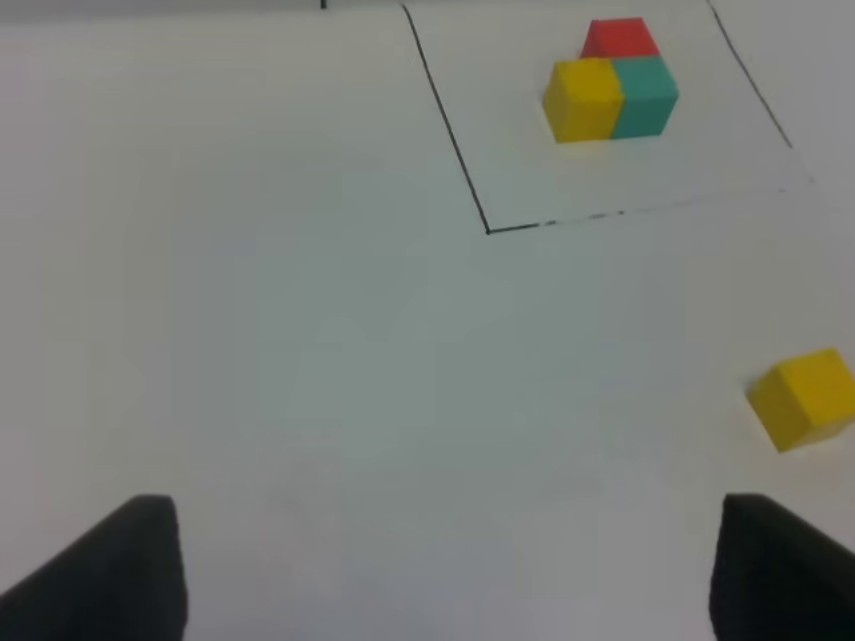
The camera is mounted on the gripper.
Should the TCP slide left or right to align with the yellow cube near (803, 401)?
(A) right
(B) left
A
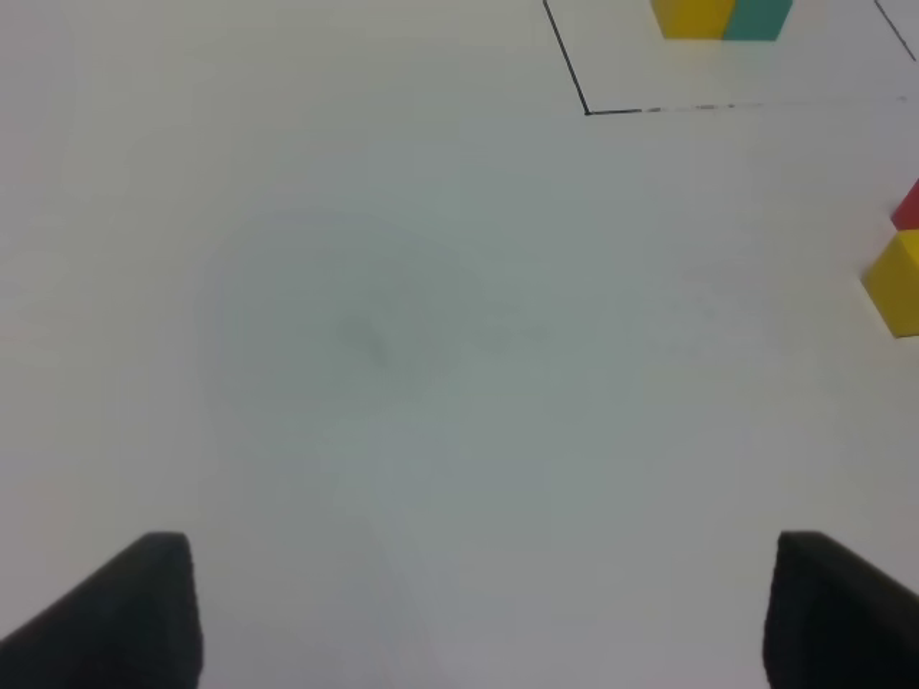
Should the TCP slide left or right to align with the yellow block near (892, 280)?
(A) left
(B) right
B
